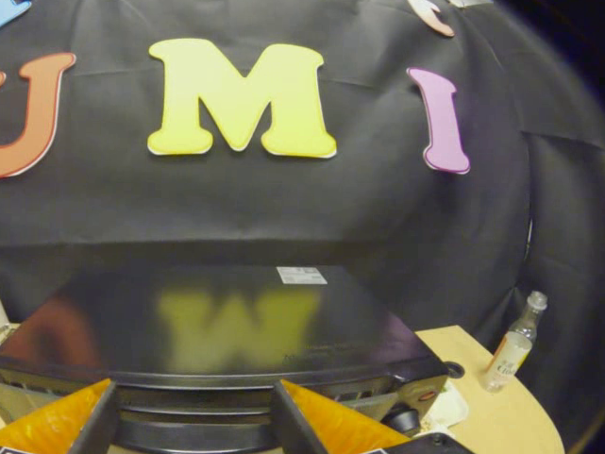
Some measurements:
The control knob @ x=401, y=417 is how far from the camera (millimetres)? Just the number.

171

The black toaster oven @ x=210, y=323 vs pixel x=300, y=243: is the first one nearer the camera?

yes

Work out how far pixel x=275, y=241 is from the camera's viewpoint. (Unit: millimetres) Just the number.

550

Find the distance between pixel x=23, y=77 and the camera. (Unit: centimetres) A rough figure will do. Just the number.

34

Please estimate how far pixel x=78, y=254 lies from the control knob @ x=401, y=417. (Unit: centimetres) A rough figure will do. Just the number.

55

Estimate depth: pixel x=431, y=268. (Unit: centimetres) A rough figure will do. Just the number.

69

